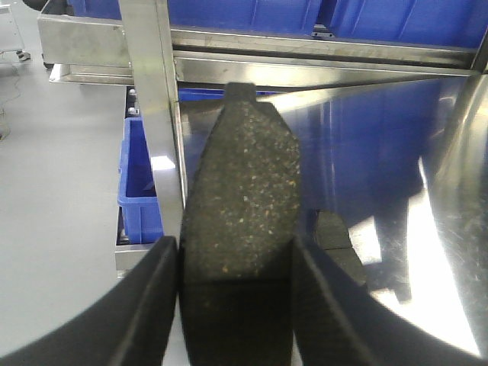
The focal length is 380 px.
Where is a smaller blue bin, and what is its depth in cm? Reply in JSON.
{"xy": [138, 201], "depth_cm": 81.6}
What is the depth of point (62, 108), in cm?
206.1
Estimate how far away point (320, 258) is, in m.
0.096
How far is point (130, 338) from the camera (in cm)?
6.6
